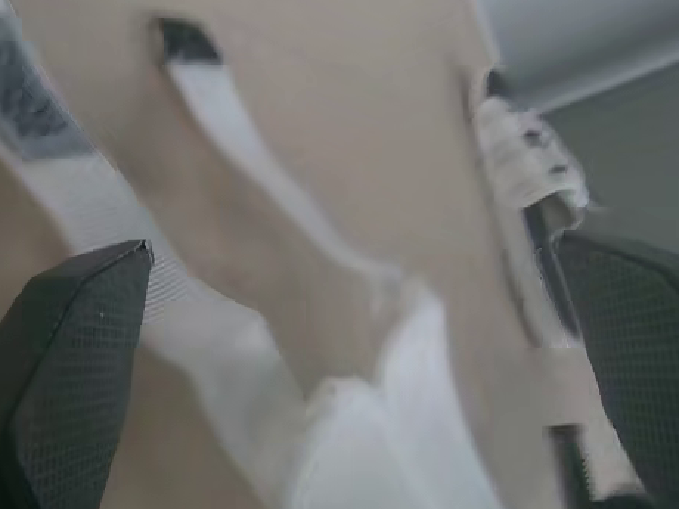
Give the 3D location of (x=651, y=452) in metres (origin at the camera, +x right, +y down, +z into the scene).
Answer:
(0.041, 0.026, 0.078)

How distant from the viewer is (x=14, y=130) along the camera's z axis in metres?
0.106

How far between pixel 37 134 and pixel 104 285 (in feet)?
0.157

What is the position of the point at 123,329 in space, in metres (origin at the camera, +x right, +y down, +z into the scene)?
(-0.033, 0.011, 0.087)

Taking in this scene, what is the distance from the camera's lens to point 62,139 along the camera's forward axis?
0.368 ft

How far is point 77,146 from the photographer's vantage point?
114 mm

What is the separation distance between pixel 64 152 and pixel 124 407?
0.055 metres

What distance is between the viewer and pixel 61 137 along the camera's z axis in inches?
4.41

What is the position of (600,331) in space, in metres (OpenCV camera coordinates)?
(0.040, 0.012, 0.091)

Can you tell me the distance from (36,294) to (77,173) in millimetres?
48

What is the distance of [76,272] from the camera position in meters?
0.074

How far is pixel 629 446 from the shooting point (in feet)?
0.272

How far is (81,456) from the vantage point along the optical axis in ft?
0.231

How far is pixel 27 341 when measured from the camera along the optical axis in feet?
0.207

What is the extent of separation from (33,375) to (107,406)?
2.1 centimetres

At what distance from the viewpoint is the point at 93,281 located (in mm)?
75

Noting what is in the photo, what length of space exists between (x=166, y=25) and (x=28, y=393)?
0.485 feet

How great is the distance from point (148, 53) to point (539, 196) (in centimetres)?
35.6
